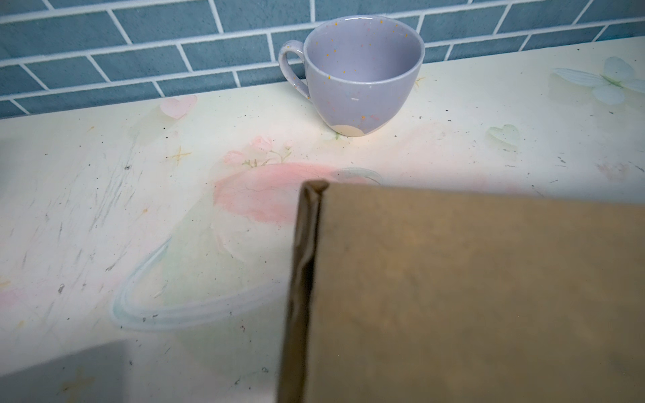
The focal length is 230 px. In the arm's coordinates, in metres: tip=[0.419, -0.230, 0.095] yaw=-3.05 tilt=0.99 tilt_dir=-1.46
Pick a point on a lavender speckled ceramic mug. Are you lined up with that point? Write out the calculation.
Lavender speckled ceramic mug: pixel (361, 53)
Going straight down, the gripper lands at: (314, 355)
Gap right in the picture ≈ 0.061 m
Gap up in the picture ≈ 0.296 m
Picture right, in the arm's axes = (cos(yaw), sin(yaw)) = (cos(-3.05), sin(-3.05)) = (-0.996, -0.091)
Picture up, in the arm's axes = (-sin(yaw), cos(yaw)) = (0.091, -0.996)
Move = gap right × picture right + gap up × picture up = 0.061 × (-0.996, -0.091) + 0.296 × (0.091, -0.996) = (-0.034, -0.300) m
New position = tip + move = (0.419, -0.230) + (-0.034, -0.300) = (0.385, -0.530) m
Length of the move = √((-0.034)² + (-0.300)²) = 0.302 m
Lined up (within 0.02 m)? 0.302 ≥ 0.02, so no
